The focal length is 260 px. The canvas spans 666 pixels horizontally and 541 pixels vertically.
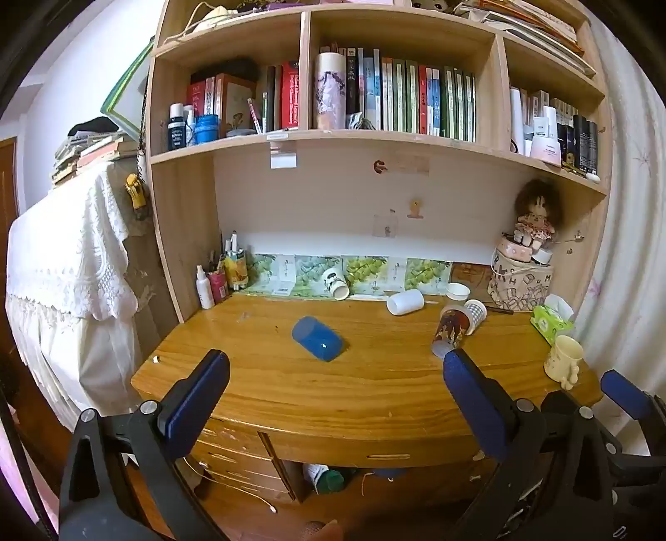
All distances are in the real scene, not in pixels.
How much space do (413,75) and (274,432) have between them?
0.794m

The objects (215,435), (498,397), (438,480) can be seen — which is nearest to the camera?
(498,397)

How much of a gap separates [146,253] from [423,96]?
79.7cm

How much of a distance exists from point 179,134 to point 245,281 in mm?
514

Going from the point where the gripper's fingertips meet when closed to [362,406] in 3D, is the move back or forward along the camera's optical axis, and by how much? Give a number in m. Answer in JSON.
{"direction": "forward", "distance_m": 0.294}

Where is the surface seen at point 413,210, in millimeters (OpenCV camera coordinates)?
(243, -205, 734)

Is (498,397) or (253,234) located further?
(253,234)

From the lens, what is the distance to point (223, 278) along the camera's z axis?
0.754 metres

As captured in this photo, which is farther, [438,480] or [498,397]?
[438,480]

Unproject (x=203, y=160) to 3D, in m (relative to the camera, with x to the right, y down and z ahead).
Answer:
(-0.404, -0.367, 0.659)

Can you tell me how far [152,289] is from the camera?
577 mm

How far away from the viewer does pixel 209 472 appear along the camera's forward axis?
0.633m

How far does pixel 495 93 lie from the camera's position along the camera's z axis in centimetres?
34.1

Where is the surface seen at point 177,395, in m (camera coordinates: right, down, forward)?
(-0.056, 0.042, 0.073)

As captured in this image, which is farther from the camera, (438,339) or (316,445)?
(438,339)

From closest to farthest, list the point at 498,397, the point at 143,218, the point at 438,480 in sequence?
the point at 498,397 < the point at 143,218 < the point at 438,480

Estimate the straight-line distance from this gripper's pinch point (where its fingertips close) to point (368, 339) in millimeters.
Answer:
490

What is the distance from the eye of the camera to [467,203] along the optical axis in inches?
27.49

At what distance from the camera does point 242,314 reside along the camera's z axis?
2.267ft

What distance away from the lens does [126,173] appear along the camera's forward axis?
0.422 meters

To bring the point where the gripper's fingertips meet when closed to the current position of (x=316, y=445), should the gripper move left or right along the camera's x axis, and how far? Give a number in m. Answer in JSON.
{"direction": "left", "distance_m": 0.032}

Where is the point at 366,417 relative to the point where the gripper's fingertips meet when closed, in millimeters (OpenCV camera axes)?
(58, 211, 270)

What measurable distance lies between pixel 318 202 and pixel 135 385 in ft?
2.319

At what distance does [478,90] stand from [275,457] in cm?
98.3

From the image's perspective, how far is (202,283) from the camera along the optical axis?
681mm

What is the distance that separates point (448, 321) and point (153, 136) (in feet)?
2.725

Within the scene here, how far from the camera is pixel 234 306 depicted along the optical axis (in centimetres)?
73.0
